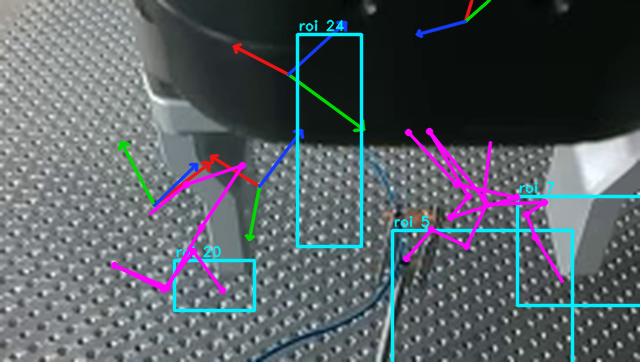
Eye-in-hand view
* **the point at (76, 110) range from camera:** 83.4 cm.
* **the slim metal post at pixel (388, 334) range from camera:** 57.8 cm.
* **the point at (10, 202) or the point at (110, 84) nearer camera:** The point at (10, 202).
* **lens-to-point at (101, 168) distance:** 77.1 cm.
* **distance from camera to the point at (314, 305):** 67.0 cm.
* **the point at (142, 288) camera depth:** 66.5 cm.
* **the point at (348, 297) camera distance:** 68.1 cm.
